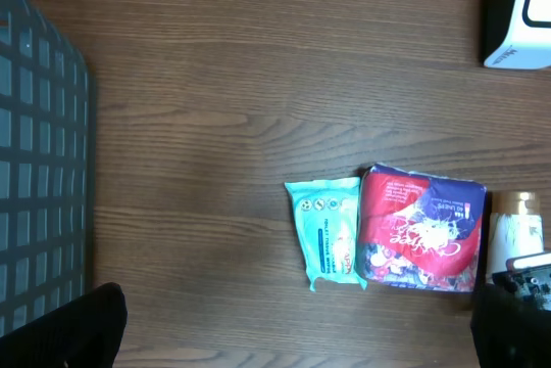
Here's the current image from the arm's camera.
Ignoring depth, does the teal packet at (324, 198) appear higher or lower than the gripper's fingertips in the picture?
higher

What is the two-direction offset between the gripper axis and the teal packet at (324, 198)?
3.6 cm to the right, 10.8 cm down

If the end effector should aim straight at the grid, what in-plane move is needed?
20.7 cm to the left, 2.2 cm up

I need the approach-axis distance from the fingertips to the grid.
18.9 cm

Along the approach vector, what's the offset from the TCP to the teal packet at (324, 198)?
26.2 cm

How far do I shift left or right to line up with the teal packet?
3.6 cm to the right

